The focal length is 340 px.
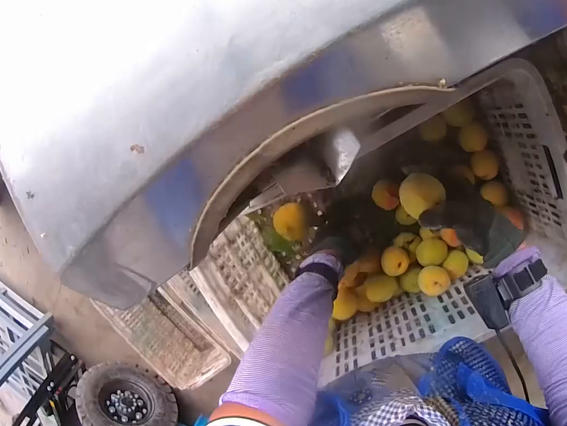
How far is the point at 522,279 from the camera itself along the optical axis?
0.993ft

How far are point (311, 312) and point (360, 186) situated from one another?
1.100 ft

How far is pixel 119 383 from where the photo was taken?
1820 millimetres

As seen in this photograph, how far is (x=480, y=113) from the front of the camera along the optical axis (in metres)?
0.508

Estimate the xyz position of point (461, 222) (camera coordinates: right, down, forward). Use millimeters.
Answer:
(189, 10, 325)

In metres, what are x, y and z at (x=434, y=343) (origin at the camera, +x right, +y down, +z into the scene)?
(0.221, 0.199, 0.444)

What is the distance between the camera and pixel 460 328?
0.440 metres

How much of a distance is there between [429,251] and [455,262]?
0.054 meters

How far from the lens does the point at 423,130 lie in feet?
1.858

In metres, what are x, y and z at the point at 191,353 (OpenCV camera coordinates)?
(-0.426, 0.603, 1.356)

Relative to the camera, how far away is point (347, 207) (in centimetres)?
65.6

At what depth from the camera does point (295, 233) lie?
0.608 m

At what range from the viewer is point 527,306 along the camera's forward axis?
0.976ft

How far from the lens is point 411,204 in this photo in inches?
14.45
